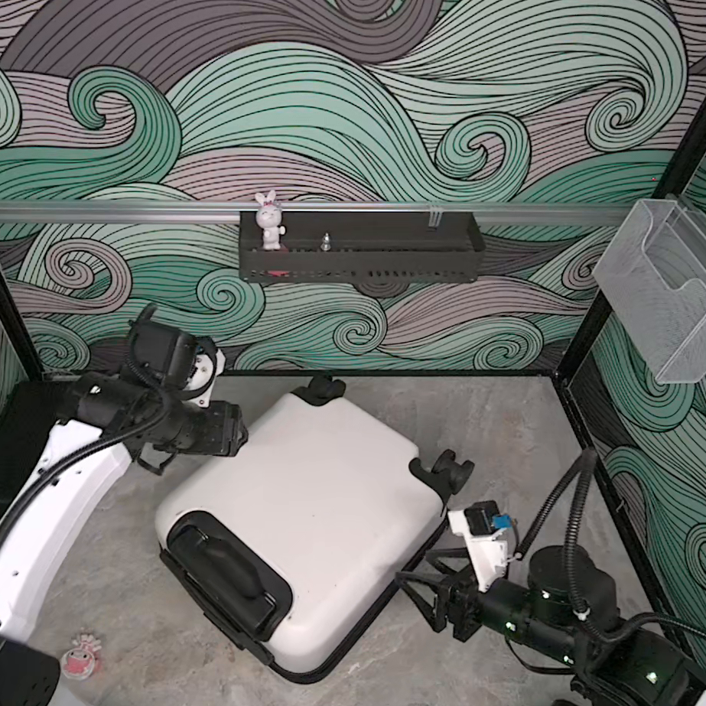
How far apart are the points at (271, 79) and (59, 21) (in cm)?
30.4
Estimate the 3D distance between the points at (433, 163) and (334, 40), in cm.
25.1
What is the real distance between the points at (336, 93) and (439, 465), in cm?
58.1
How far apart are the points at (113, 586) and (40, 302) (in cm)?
60.9
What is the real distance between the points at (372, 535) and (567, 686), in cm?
39.2
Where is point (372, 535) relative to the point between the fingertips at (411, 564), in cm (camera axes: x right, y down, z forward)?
-4.0, -2.8, 4.5
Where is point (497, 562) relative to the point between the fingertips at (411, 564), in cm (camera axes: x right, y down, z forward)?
7.3, -2.5, -8.8
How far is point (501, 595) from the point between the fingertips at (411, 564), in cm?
12.4
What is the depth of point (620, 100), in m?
0.847
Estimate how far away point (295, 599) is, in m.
0.694
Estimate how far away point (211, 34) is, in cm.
78.5
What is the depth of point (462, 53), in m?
0.805
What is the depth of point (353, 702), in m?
0.807
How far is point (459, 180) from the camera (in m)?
0.945
